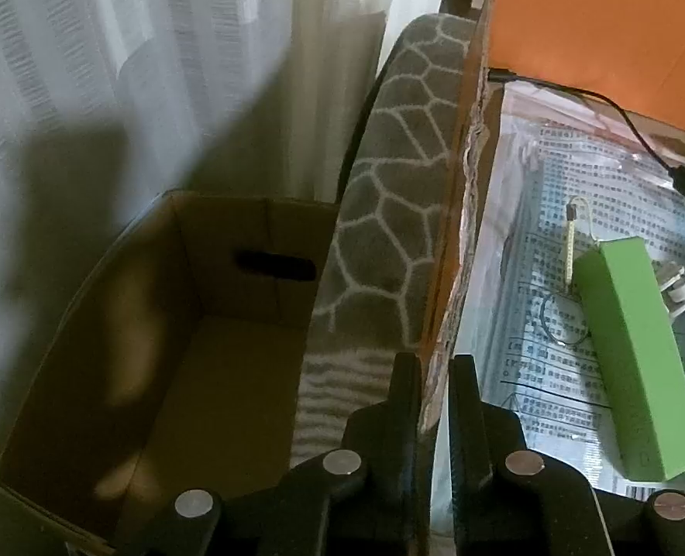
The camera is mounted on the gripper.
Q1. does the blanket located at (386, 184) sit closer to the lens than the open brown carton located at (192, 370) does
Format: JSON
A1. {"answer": true}

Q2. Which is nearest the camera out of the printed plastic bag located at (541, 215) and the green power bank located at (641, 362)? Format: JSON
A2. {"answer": "green power bank"}

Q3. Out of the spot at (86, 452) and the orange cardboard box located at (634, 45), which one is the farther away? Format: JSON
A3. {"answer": "spot at (86, 452)"}

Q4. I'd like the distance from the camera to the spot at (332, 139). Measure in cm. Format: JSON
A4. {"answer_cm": 39.4}

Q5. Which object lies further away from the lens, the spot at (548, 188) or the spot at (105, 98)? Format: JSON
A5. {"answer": "spot at (105, 98)"}

